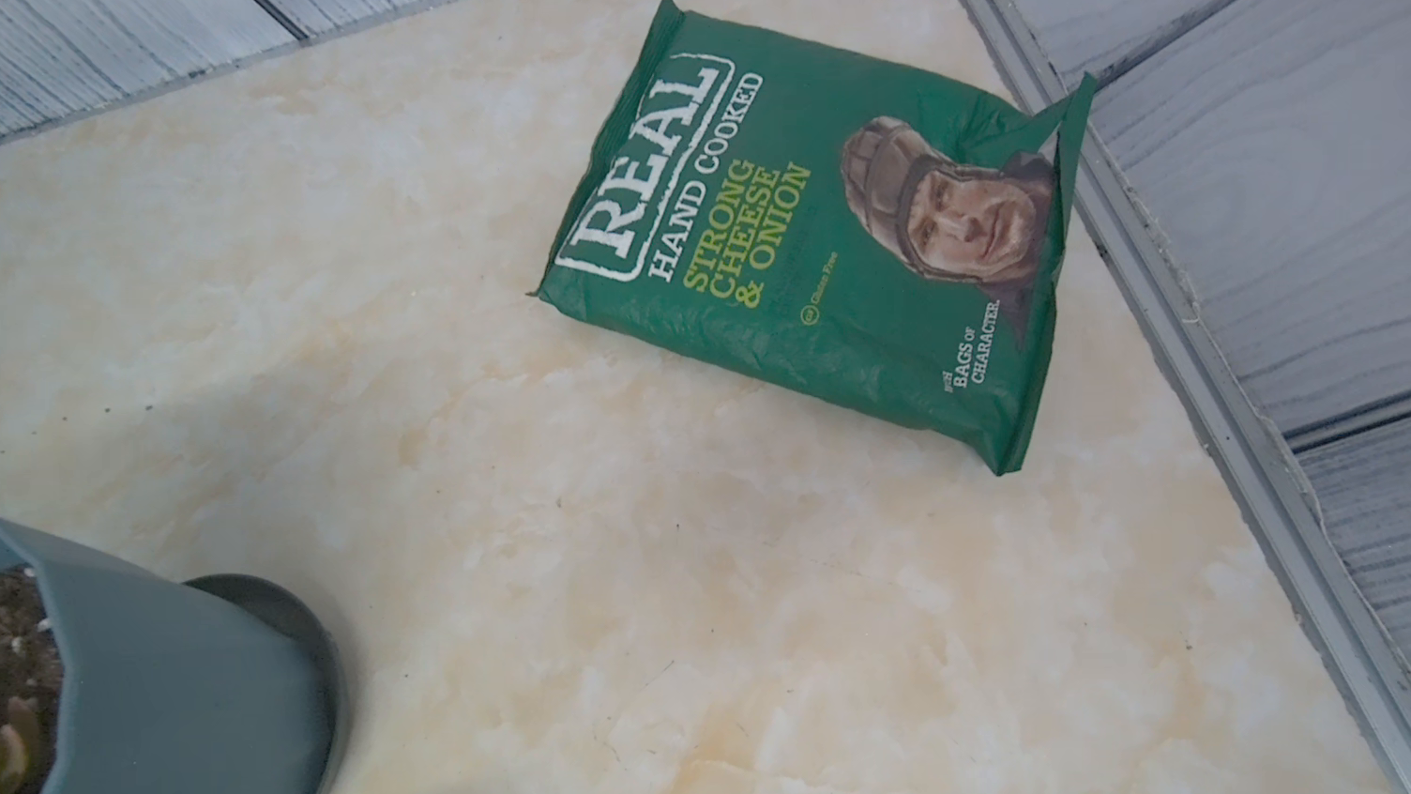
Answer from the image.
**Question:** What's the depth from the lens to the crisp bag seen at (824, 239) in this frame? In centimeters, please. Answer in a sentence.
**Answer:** The distance from the camera to the crisp bag seen at (824, 239) is 29.9 cm.

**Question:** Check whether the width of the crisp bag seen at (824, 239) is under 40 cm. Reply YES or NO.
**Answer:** YES

